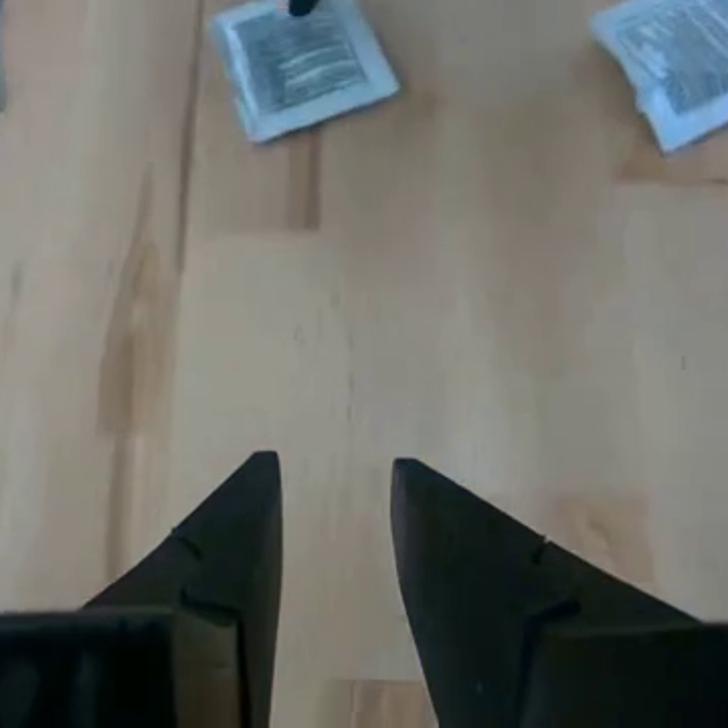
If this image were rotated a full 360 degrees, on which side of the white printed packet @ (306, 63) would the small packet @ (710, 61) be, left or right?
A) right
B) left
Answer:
A
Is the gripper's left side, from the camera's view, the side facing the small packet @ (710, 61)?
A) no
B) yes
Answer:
A
